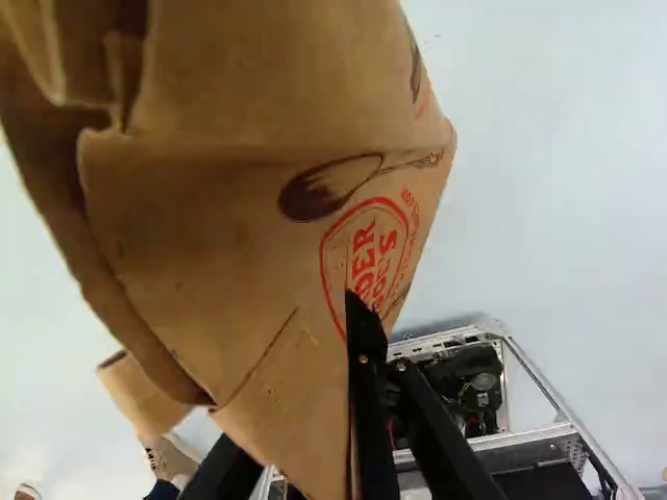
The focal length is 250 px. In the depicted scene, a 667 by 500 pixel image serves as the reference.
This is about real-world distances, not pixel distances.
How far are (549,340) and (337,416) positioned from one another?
0.852m

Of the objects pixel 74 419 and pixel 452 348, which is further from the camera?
pixel 74 419

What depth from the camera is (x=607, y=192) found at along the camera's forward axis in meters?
0.533

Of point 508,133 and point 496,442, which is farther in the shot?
point 508,133

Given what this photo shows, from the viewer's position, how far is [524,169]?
20.54 inches

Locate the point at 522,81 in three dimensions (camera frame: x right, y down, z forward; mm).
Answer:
(347, -339, 462)

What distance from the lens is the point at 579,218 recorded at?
21.90 inches

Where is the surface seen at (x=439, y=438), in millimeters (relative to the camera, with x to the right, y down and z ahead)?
(36, 66, 91)

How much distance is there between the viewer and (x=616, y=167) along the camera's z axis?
512mm

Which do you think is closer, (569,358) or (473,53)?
(473,53)

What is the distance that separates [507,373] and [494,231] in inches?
15.41

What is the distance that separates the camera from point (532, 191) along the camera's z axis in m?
0.538

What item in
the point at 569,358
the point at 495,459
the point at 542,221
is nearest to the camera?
the point at 495,459

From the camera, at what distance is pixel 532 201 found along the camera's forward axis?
54.7 cm

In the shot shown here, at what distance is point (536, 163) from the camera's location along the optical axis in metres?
0.516

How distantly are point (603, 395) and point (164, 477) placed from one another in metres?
1.514

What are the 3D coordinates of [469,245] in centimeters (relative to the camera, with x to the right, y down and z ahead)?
(30.7, -3.4, 59.2)

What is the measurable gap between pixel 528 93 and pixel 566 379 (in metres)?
0.816

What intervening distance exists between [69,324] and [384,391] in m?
1.049

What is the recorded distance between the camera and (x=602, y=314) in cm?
65.4

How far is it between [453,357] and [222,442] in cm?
60.8

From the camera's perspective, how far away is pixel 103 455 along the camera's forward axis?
1.008 m

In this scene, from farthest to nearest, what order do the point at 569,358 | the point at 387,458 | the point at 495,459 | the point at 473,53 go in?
the point at 569,358
the point at 473,53
the point at 495,459
the point at 387,458
